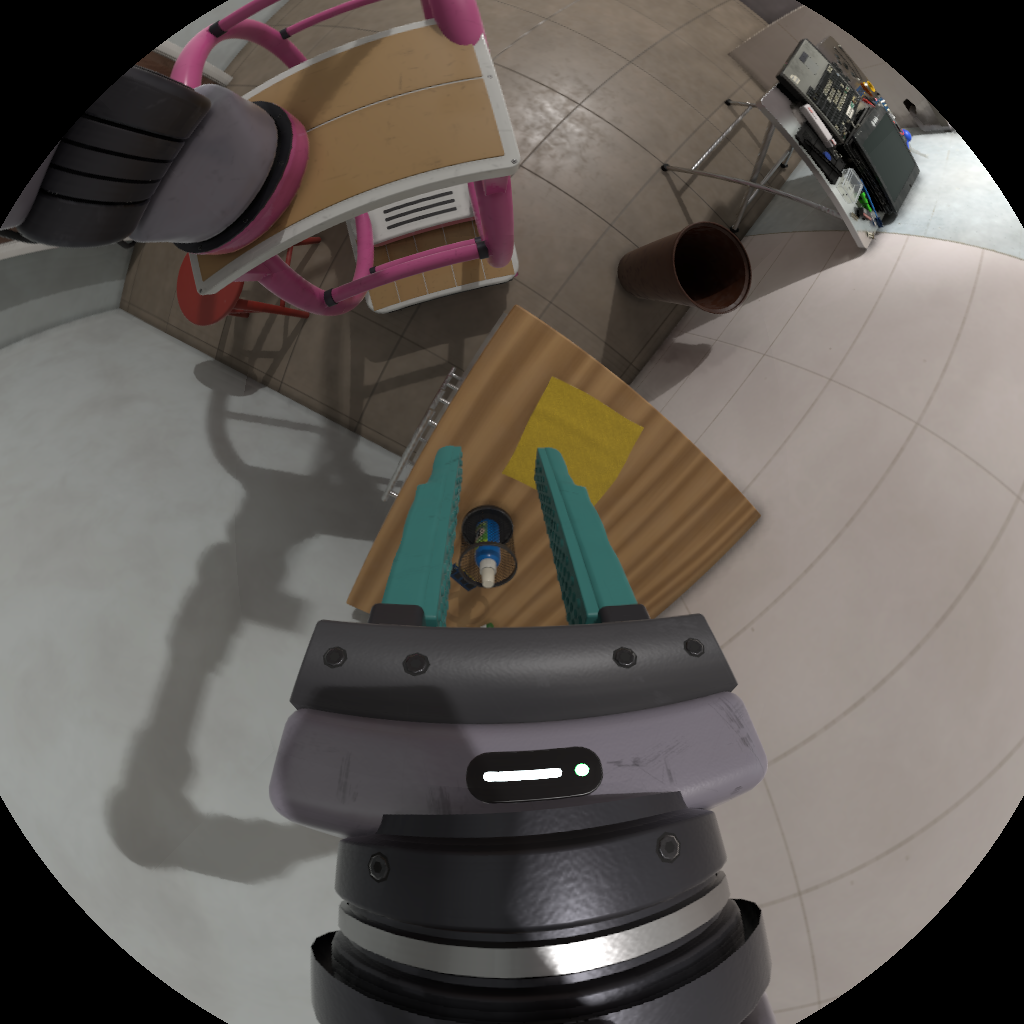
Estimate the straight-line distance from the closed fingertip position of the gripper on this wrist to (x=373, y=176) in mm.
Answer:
320

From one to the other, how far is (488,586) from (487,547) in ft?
0.192

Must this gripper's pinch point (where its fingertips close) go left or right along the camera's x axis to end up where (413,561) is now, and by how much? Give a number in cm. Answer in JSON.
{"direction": "left", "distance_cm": 2.0}

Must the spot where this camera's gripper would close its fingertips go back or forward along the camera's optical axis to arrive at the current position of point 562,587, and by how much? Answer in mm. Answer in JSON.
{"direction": "back", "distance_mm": 59}

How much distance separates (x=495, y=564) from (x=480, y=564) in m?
0.021

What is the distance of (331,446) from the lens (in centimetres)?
118.9

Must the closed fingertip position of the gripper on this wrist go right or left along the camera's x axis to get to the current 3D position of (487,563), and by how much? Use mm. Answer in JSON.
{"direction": "left", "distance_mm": 27}

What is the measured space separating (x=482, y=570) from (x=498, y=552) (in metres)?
0.038

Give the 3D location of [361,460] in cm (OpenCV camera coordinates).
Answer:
(-56.9, -19.5, 124.3)

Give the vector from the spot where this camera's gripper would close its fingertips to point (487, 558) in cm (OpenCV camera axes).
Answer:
(-2.7, 8.7, 31.2)

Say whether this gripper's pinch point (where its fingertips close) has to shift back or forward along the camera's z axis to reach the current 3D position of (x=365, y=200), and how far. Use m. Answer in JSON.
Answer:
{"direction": "forward", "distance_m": 0.054}

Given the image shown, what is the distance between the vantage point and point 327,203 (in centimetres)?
21.4

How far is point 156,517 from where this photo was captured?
0.535 metres

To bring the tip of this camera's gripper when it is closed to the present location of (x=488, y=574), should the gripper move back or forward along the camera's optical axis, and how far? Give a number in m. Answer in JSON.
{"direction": "forward", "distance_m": 0.290}

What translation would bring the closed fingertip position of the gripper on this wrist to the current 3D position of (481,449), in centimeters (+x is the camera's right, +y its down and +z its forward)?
(-3.7, -6.4, 32.2)

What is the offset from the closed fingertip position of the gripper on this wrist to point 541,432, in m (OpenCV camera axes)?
(0.047, -0.087, 0.313)

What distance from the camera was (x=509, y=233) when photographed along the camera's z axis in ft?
1.347

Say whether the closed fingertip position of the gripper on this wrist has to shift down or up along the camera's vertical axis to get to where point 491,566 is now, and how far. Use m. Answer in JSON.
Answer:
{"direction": "down", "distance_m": 0.096}

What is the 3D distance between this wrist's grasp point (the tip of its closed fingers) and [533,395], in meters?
0.314

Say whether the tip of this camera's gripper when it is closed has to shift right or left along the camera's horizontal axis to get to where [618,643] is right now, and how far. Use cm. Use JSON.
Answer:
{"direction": "right", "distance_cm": 2.6}
